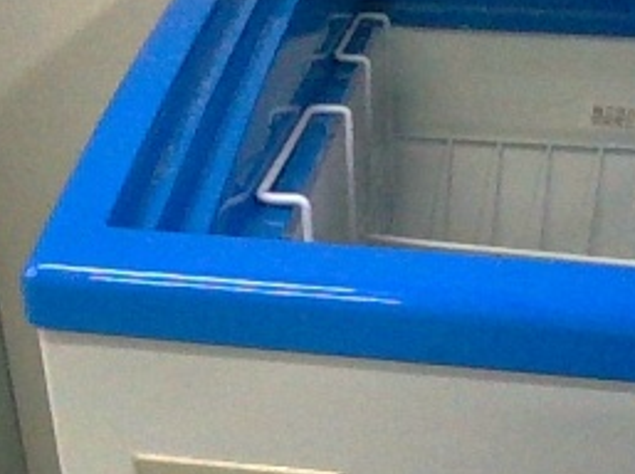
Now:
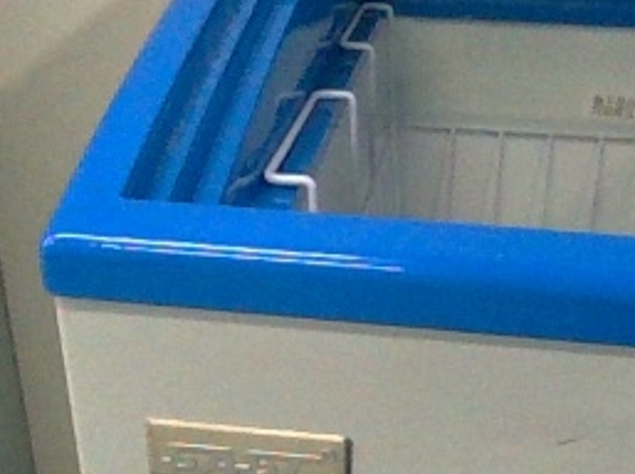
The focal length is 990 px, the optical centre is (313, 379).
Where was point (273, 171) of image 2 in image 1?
[265, 190]
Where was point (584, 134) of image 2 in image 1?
[583, 145]
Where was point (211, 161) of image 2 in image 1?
[201, 182]
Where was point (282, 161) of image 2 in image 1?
[276, 179]
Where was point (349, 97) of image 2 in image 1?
[344, 111]
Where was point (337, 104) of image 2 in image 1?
[331, 119]
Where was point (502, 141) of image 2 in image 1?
[501, 152]
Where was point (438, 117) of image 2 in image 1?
[435, 127]
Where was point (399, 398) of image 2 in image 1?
[395, 434]
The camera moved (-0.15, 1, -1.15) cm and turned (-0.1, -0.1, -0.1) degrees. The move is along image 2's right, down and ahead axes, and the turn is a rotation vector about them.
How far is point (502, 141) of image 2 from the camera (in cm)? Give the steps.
Match in image 1: (501, 152)
Lens distortion: small
With the camera's turn undone = (501, 152) rotated by (0.1, 0.1, 0.1) degrees = (503, 150)
Disparity in y = 150 - 141 = 9 px, too small to triangulate
Estimated depth ~ 79.1 cm
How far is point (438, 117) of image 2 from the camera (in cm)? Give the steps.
Match in image 1: (435, 127)
Lens distortion: small
With the camera's turn undone = (435, 127) rotated by (0.1, 0.1, 0.1) degrees = (437, 125)
Disparity in y = 125 - 117 = 8 px, too small to triangulate
Estimated depth ~ 78.5 cm
